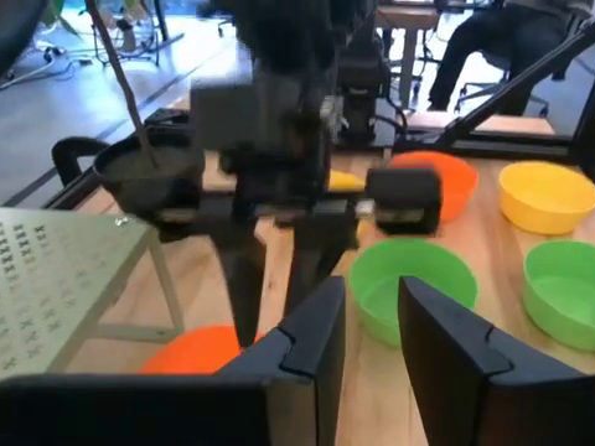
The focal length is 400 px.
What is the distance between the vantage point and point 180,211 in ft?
0.839

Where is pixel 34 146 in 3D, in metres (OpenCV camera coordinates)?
(-1.692, -0.492, 2.763)

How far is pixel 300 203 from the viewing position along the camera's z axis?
228 millimetres

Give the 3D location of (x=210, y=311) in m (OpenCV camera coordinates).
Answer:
(-0.086, 0.089, 0.411)

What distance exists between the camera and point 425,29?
1731mm

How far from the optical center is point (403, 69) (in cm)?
192.7

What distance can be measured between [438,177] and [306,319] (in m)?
0.150

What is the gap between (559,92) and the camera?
9.305ft

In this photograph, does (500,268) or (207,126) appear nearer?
(207,126)

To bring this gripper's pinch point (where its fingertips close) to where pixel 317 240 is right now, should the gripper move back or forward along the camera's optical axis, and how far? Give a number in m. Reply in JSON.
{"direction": "forward", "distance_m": 0.112}

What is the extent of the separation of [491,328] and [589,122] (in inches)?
26.00

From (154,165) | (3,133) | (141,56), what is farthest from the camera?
(141,56)

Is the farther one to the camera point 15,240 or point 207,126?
point 15,240

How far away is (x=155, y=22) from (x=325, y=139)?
15.826ft

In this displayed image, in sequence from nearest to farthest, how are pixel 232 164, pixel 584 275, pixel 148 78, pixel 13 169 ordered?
pixel 232 164 → pixel 584 275 → pixel 13 169 → pixel 148 78

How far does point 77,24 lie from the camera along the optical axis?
4361mm

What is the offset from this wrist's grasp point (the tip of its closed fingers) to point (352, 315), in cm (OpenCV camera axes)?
(3.4, 7.2, 28.7)

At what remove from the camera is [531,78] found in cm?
55.1

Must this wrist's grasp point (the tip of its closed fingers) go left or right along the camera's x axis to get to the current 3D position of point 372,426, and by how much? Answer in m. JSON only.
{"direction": "right", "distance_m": 0.037}

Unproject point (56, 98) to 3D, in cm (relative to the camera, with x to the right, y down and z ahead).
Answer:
(-194.7, -101.2, 346.3)

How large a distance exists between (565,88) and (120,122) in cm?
335.6

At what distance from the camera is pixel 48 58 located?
4166 millimetres

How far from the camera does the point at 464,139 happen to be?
2.148 feet

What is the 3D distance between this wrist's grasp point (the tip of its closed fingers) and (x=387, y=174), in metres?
0.115

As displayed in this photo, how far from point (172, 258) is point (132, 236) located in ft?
0.635

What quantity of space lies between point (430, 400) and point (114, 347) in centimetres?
37.0

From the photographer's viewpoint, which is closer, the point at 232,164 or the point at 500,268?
the point at 232,164
